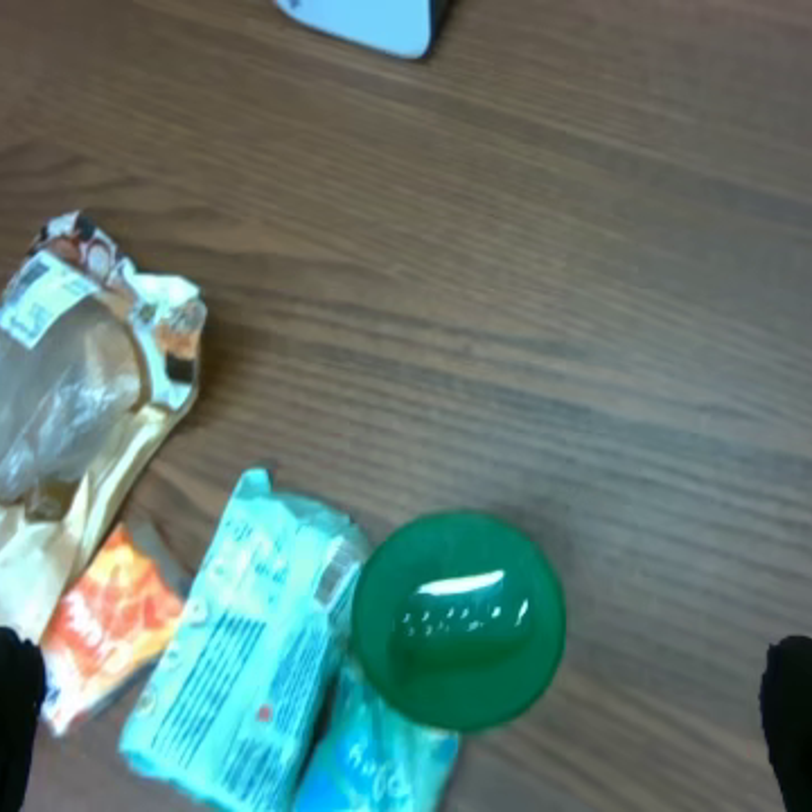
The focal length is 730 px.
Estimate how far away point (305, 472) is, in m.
0.321
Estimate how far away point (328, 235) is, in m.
0.342
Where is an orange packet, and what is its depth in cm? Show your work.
Position in the image: (118, 610)
Endpoints: (61, 598), (147, 664)
Size in pixels = sqrt((147 - 61)^2 + (664 - 598)^2) = 108 px
Actual size: about 4.4 cm
Depth = focal length * actual size / size in pixels = 730 * 4.4 / 108 = 29.7 cm
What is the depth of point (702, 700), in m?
0.280
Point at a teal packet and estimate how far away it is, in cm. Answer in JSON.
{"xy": [380, 770], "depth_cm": 26.0}
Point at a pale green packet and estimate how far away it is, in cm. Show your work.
Position in the image: (219, 725)
Endpoints: (184, 614), (330, 678)
Size in pixels = sqrt((330 - 184)^2 + (678 - 614)^2) = 159 px
Actual size: about 6.4 cm
Depth = focal length * actual size / size in pixels = 730 * 6.4 / 159 = 29.4 cm
